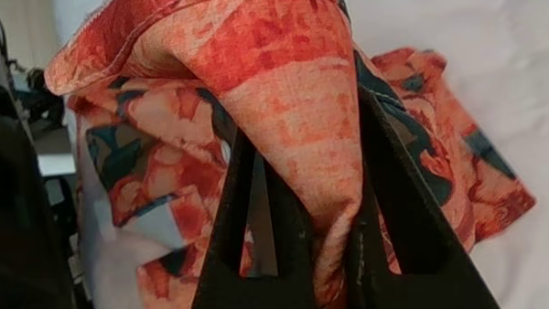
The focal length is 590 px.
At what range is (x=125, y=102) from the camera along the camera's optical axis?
54.4 centimetres

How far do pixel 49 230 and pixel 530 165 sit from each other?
1.404 feet

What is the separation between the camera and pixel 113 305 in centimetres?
56.3

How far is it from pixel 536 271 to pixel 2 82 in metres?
0.523

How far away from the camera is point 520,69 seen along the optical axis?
52.0 centimetres

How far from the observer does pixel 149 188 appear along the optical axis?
550mm

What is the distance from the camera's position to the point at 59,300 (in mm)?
520

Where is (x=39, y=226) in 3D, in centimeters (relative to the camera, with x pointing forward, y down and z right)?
(52.6, 6.4, -21.0)

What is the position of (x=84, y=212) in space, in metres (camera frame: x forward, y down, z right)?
(0.602, 0.059, -0.194)

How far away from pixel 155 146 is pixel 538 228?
13.51 inches

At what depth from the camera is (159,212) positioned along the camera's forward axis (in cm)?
53.3

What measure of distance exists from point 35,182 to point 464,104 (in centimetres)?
40.2

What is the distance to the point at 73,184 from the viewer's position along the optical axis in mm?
628

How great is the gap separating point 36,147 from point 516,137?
1.587 feet

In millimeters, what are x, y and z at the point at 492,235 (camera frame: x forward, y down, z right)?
(488, 66, 178)

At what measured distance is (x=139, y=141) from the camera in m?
0.551

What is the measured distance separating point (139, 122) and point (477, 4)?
1.084 feet

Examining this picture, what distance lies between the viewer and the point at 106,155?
0.549 m
